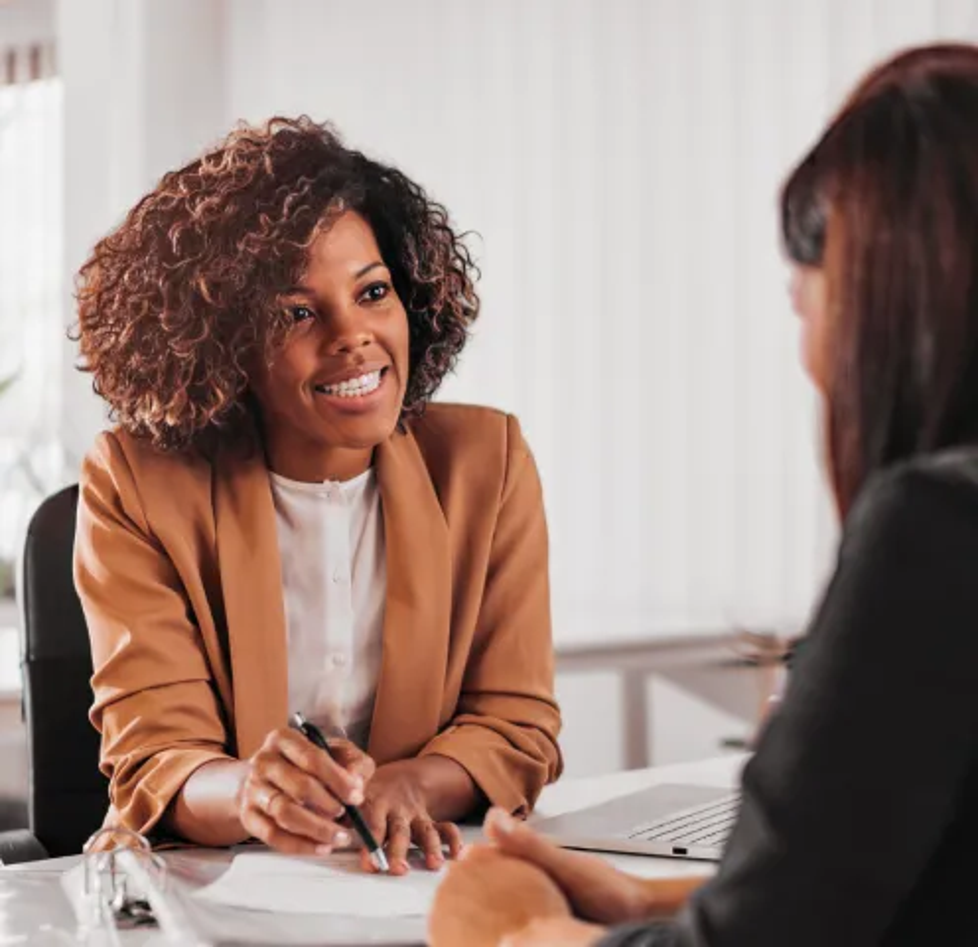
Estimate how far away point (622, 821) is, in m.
1.568
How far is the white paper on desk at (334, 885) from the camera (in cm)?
129.0
